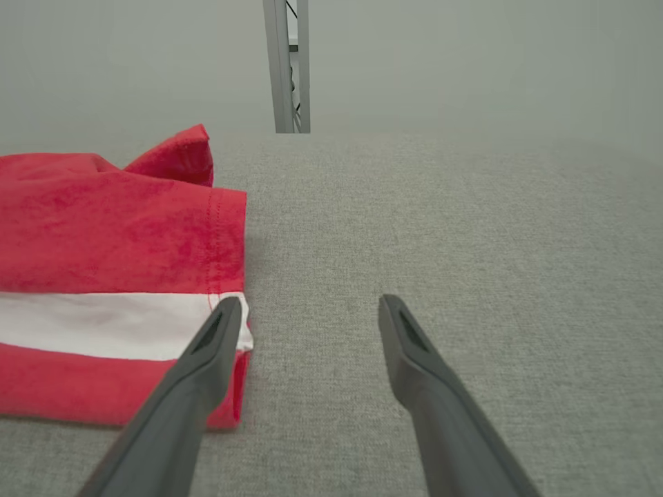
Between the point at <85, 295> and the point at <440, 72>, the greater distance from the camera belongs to the point at <440, 72>.
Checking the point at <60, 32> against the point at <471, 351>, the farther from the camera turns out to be the point at <60, 32>.
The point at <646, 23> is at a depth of 540 mm.
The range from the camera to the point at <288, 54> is 590 mm.
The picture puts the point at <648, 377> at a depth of 142 mm.
